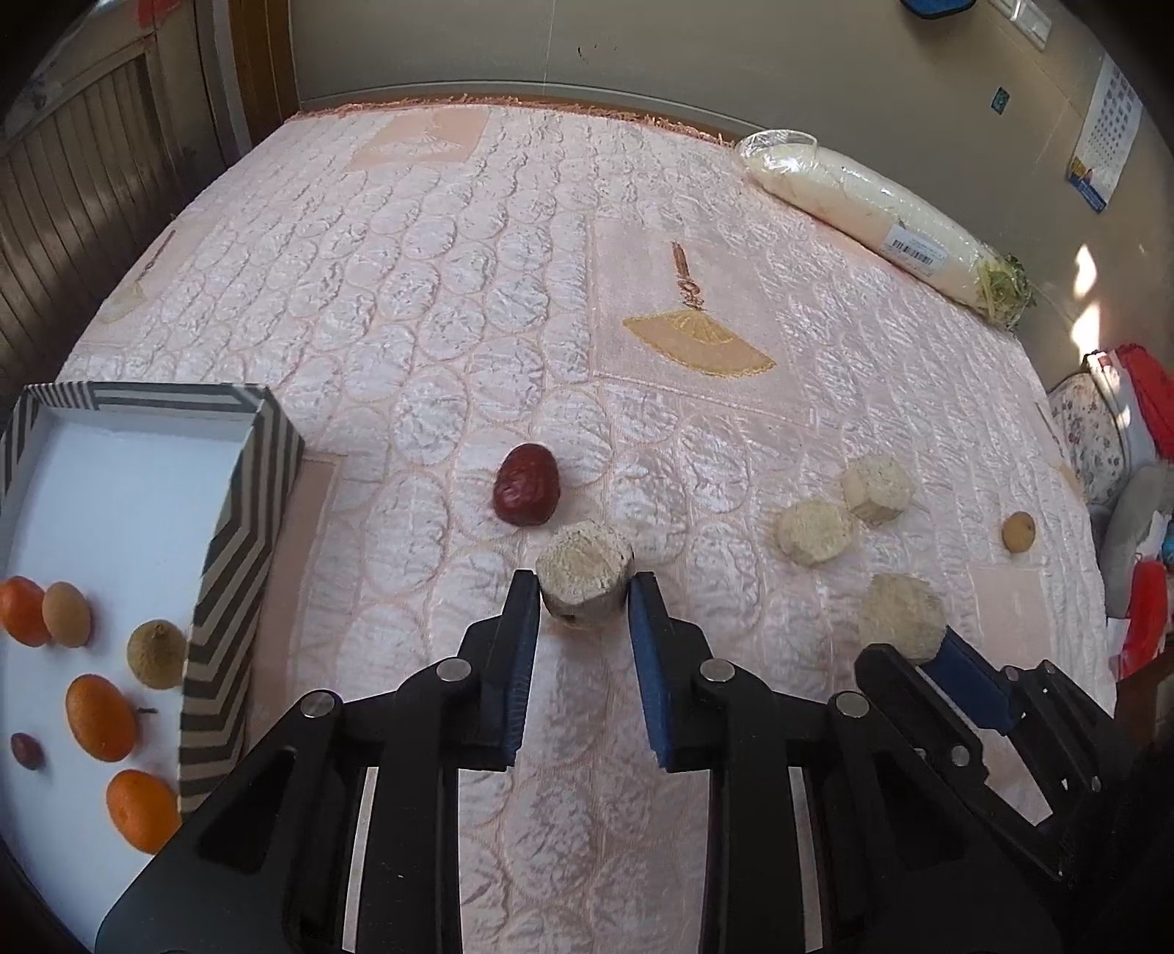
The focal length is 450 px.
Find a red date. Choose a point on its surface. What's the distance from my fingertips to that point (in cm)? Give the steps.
Where the fingertips would meet: pixel (579, 597), depth: about 13.1 cm
Red date: pixel (527, 475), depth: about 14.1 cm
Ahead = object depth - fingertip depth = 14.1 - 13.1 = 1.0 cm
Right of the fingertips: about -1.6 cm
Down from the fingertips: about -3.6 cm
Straight-line distance = sqrt(ahead^2 + right^2 + down^2) = sqrt(1.0^2 + (-1.6)^2 + (-3.6)^2) = 4.1 cm
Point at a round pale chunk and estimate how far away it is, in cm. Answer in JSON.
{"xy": [902, 614], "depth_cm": 11.0}
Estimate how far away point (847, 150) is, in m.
0.435
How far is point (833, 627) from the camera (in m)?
0.146
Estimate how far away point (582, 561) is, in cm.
11.8
